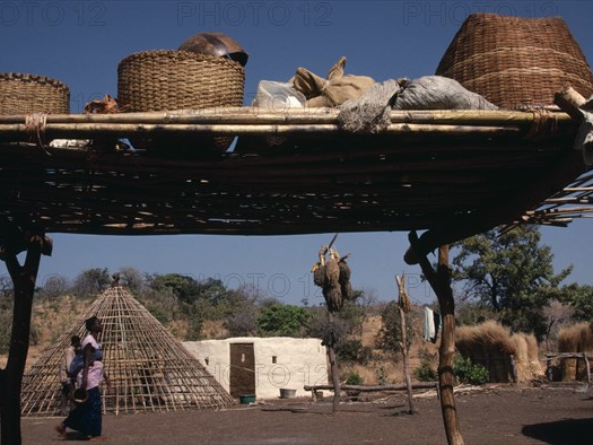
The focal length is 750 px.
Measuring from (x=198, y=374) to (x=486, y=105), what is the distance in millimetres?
12612

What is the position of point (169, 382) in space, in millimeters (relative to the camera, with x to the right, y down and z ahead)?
(-2522, 3186, 14863)

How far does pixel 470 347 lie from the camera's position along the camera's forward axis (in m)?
20.8

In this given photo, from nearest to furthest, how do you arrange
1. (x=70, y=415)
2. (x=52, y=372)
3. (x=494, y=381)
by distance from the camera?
(x=70, y=415), (x=52, y=372), (x=494, y=381)

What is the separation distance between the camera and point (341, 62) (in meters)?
3.67

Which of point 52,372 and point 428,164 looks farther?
point 52,372

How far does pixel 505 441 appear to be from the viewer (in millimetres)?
8872

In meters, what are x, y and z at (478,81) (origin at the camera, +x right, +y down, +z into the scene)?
(0.90, -0.70, 3.73)

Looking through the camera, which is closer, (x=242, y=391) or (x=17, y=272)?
(x=17, y=272)

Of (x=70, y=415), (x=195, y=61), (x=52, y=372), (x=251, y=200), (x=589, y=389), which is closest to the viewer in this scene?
(x=195, y=61)

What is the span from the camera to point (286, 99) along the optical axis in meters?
3.39

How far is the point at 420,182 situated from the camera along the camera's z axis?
3.61 m

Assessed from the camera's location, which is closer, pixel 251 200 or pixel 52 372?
pixel 251 200

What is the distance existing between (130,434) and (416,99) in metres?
8.65

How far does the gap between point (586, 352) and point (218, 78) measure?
18.0m

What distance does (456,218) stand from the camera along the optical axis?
4558 mm

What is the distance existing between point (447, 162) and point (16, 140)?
1869 millimetres

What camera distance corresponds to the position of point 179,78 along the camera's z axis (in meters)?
3.26

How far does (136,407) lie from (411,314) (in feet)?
73.7

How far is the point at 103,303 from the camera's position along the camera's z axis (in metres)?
15.1

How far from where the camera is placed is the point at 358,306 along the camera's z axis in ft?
118

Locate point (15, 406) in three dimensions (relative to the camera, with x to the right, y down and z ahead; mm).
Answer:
(-1649, 1076, 4360)

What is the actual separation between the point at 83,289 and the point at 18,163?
42.9 m
